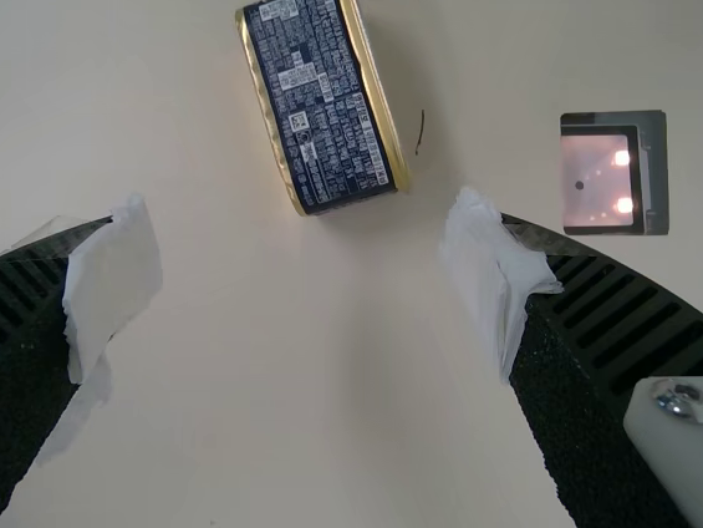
Q1. For a two-finger grasp, how wide is the small framed scanner at (616, 192)? (in cm) No need to be exact. Don't use digits.
A1. five centimetres

Q2. For the can at (327, 117) and the small framed scanner at (616, 192), which is farther from the camera?
A2. the small framed scanner

